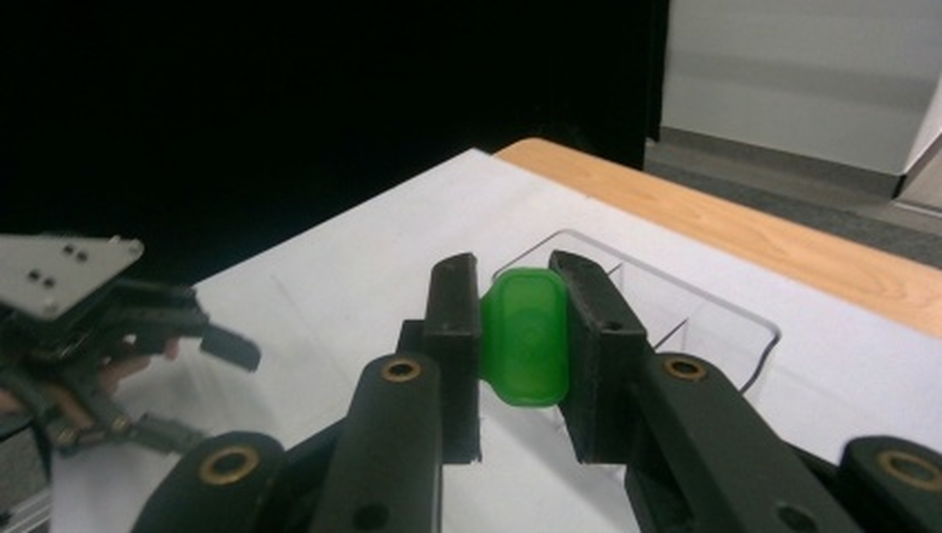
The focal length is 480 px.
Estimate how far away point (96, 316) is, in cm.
28.2
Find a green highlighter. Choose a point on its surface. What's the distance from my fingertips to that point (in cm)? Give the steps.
Where the fingertips would meet: at (508, 303), depth ~ 11.2 cm
Green highlighter: at (525, 354), depth ~ 8.8 cm
Forward = object depth - fingertip depth = 8.8 - 11.2 = -2.4 cm
Right of the fingertips ~ 0.1 cm
Down from the fingertips ~ 0.8 cm
Distance = sqrt(forward**2 + right**2 + down**2) = sqrt((-2.4)**2 + 0.1**2 + 0.8**2) = 2.5 cm
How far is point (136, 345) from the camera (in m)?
0.320
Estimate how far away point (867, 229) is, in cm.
128.4
